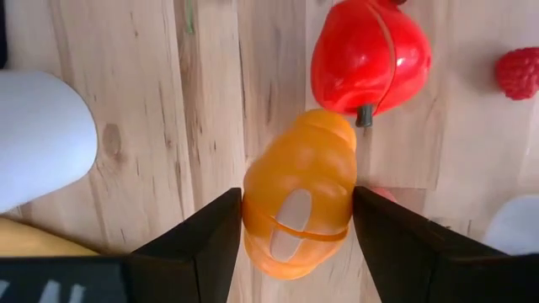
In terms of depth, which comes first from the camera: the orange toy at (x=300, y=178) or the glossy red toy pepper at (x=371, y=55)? The orange toy
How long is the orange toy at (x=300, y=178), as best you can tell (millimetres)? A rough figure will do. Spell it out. Sixty-four millimetres
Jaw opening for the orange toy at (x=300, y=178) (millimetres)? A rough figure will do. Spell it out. Thirty-eight millimetres
